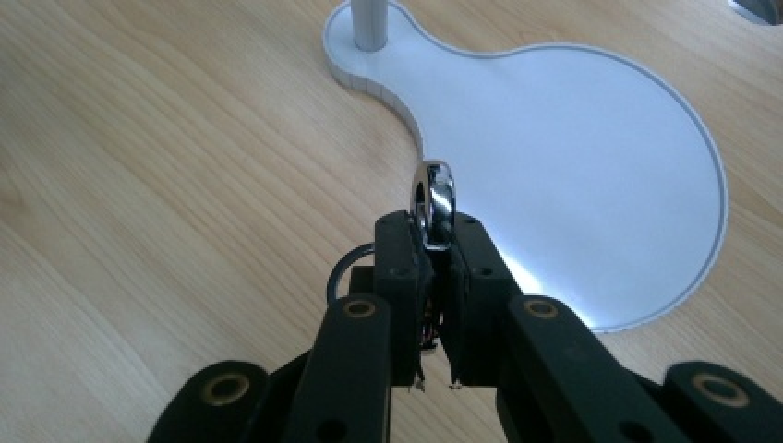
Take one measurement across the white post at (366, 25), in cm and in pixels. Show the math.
True span: about 1.9 cm
Opposite edges: (353, 25), (386, 25)
Span in pixels = 386 - 353 = 33 px
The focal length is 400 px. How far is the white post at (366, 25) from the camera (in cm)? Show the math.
Distance = focal length * true span / span in pixels = 400 * 1.9 / 33 = 23.0 cm
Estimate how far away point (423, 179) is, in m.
0.105
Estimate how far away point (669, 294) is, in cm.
21.0
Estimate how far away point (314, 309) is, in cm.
21.9
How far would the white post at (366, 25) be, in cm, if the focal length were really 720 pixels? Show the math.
Distance = focal length * true span / span in pixels = 720 * 1.9 / 33 = 41.5 cm
